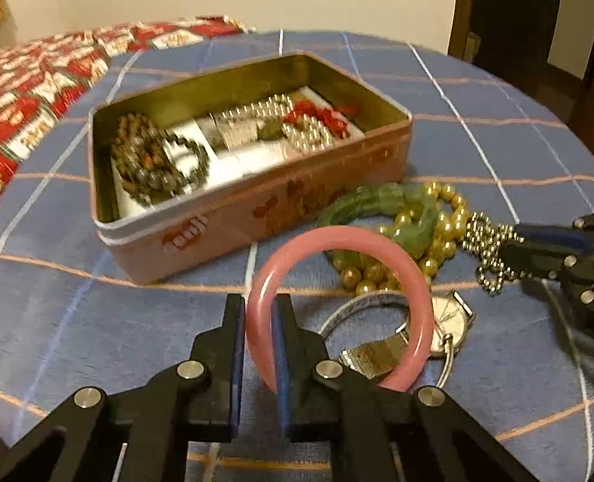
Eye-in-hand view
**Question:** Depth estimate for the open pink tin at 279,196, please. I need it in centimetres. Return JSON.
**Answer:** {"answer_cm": 17.8}

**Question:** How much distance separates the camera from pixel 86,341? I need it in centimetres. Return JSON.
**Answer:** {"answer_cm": 13.9}

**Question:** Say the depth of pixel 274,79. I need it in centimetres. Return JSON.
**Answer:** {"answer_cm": 28.7}

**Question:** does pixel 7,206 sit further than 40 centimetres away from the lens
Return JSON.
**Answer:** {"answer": false}

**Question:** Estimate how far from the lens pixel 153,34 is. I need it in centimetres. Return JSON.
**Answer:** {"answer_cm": 47.6}

